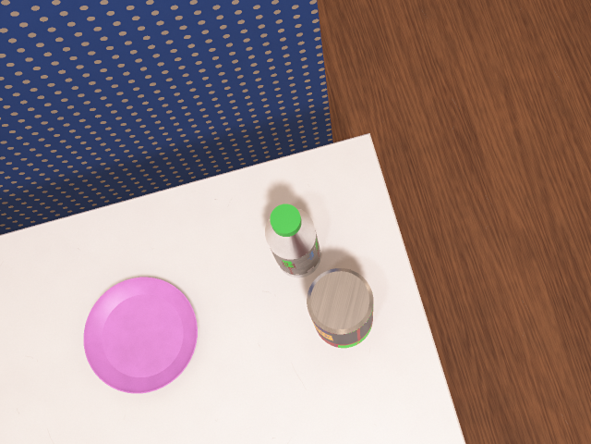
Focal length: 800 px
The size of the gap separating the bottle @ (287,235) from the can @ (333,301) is 31 mm.
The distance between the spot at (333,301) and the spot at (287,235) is 79 mm.
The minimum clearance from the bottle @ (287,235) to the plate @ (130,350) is 109 mm.
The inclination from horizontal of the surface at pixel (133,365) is 0°.
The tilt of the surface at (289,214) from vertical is 90°.
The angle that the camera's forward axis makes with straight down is 16°.
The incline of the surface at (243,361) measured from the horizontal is 0°.
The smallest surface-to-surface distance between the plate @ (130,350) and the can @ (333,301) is 131 mm.
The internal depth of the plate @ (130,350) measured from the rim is 10 mm.
